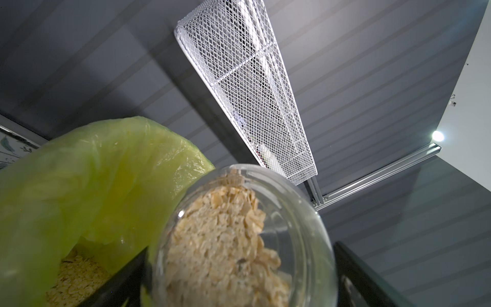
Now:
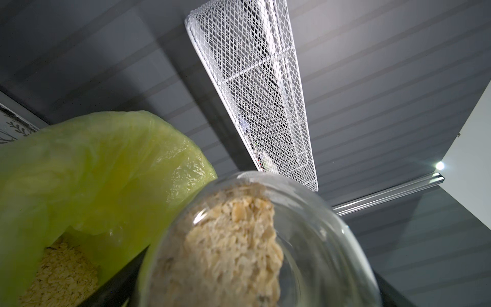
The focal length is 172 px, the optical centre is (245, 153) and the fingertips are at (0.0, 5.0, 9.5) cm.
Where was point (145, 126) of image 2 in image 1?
[141, 130]
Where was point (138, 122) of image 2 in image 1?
[135, 127]
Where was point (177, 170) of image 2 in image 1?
[178, 171]
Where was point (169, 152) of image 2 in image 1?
[168, 154]
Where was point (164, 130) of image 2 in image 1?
[160, 133]
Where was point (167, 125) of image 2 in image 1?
[163, 128]
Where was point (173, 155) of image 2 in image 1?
[172, 156]
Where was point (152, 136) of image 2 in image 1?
[150, 140]
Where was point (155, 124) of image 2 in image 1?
[151, 128]
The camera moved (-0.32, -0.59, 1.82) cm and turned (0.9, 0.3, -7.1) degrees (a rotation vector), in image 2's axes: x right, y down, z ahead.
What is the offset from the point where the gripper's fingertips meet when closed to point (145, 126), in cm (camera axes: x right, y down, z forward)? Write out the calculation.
Match in image 1: (141, 130)
Lens distortion: small
With the camera's turn undone = (141, 130) rotated by (-0.9, -0.3, 7.1) degrees = (144, 120)
Shift in y = 120 - 126 = -6 px, too small to triangulate
Estimated depth ≈ 16.7 cm
Right of the camera ≈ -9.7 cm
Down from the camera ≈ -2.4 cm
Offset = (right, down, depth) - fingertips = (-9.7, -2.4, 16.7) - (0.0, 5.0, 9.5) = (-9.7, -7.4, 7.2) cm
Would closing now pinch that exact spot? no
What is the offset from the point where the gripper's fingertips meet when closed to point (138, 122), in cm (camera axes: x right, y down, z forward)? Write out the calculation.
Match in image 1: (135, 127)
Lens distortion: small
With the camera's turn undone = (135, 127) rotated by (-0.9, -0.3, 7.1) degrees = (138, 116)
Shift in y = 116 - 122 = -6 px, too small to triangulate
Estimated depth ≈ 15.8 cm
Right of the camera ≈ -9.8 cm
Down from the camera ≈ -2.6 cm
Offset = (right, down, depth) - fingertips = (-9.8, -2.6, 15.8) - (0.0, 5.0, 9.5) = (-9.8, -7.6, 6.3) cm
Would closing now pinch that exact spot? no
